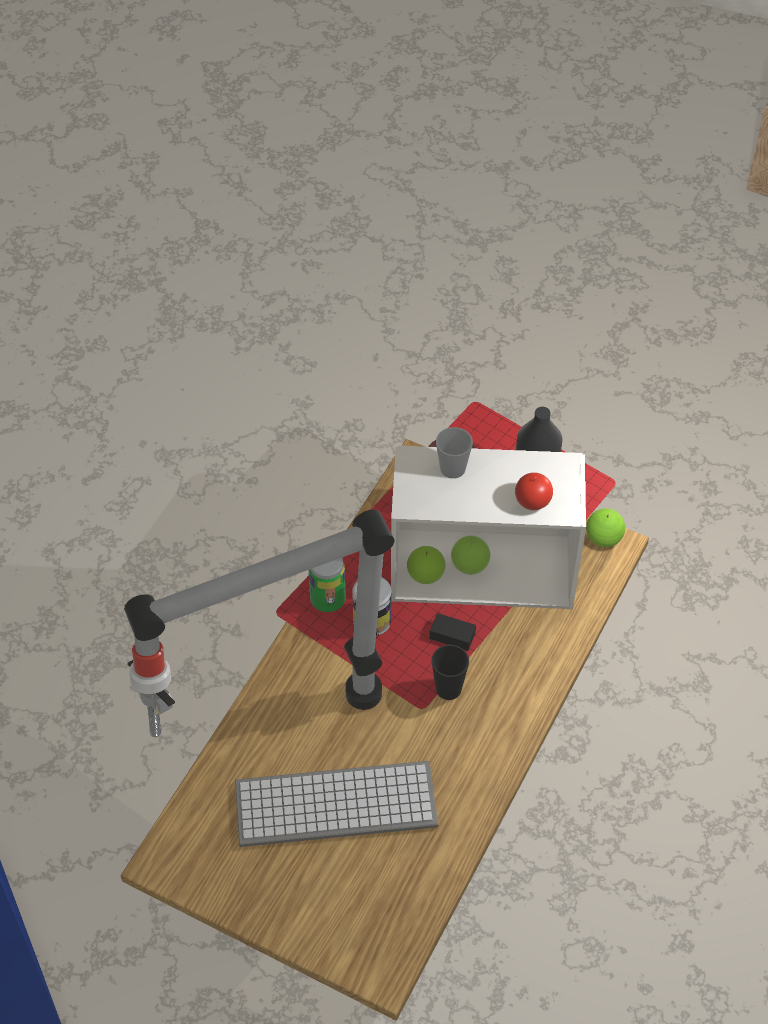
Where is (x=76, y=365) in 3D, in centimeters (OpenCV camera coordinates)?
(-84.2, -40.1, 480.9)

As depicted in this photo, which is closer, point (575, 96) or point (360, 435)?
point (360, 435)

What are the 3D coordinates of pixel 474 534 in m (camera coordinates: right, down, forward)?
(0.182, 0.045, 3.532)

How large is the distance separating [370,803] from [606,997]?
3.042 ft

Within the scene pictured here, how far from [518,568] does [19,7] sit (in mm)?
3184

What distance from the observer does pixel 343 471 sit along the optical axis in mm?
4594

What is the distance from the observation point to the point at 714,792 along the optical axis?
13.275ft

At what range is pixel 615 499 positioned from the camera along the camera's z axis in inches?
178.73

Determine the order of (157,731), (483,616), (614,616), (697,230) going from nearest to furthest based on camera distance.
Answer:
(157,731) < (483,616) < (614,616) < (697,230)

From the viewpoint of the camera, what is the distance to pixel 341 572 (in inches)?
131.98

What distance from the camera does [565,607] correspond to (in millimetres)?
3434

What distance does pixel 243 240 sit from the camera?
200.34 inches

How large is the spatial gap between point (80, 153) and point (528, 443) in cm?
247.0

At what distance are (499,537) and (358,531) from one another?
2.266ft

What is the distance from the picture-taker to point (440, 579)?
346.8cm

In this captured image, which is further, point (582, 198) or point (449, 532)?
point (582, 198)

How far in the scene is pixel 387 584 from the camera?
10.956ft

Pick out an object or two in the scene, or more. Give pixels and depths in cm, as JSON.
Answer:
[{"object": "keyboard", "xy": [335, 803], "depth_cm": 317.6}, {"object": "jar", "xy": [328, 586], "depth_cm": 335.3}]
